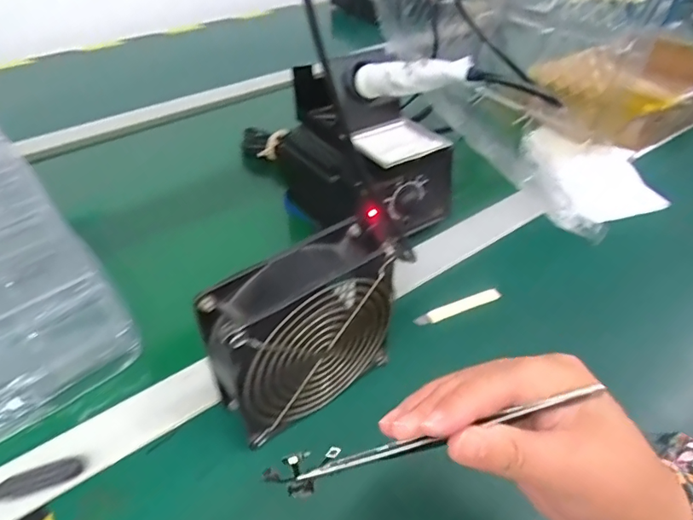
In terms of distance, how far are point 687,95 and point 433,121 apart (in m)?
0.332

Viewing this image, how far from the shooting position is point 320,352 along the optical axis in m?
0.312

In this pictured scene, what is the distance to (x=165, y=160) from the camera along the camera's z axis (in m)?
0.633

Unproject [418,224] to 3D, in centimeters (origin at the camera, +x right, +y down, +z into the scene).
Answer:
(7.1, -3.5, 48.8)

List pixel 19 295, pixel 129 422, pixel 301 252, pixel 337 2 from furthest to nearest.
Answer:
1. pixel 337 2
2. pixel 19 295
3. pixel 129 422
4. pixel 301 252

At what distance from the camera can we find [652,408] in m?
0.611

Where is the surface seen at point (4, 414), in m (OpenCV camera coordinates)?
(-0.234, 0.106, 0.337)

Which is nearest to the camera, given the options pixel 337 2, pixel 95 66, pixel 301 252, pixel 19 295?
pixel 301 252

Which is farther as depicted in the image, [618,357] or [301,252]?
[618,357]

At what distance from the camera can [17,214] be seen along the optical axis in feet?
1.608

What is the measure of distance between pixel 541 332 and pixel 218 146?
50.0 cm

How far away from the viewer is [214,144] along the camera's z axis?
25.18 inches

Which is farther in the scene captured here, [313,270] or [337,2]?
[337,2]

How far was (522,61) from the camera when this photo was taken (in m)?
0.435

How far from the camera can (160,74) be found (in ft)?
2.689

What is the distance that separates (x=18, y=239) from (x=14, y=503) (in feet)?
0.837

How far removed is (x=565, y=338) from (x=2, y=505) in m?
0.619

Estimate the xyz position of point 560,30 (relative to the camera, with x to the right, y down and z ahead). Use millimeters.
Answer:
(168, -180, 386)

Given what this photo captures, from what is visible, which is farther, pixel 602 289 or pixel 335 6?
pixel 335 6

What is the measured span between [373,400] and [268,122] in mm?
437

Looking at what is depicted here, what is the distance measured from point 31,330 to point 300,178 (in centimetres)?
27.3

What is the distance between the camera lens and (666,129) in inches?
25.43

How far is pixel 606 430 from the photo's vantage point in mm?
210
